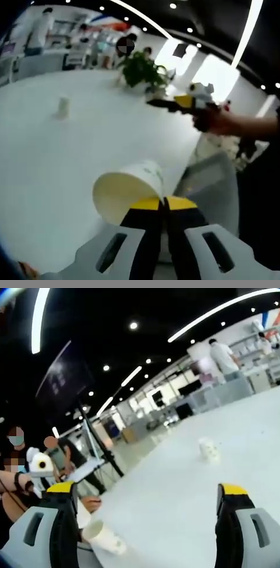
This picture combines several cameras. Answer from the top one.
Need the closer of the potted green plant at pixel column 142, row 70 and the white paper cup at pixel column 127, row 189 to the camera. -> Going with the white paper cup.
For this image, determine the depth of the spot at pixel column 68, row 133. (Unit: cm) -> Looks like 37.3 centimeters.
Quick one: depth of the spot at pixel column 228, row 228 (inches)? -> The camera is 5.8 inches from the spot at pixel column 228, row 228.
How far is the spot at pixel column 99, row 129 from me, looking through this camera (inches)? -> About 17.5 inches from the camera.
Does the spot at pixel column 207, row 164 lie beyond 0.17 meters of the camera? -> Yes.
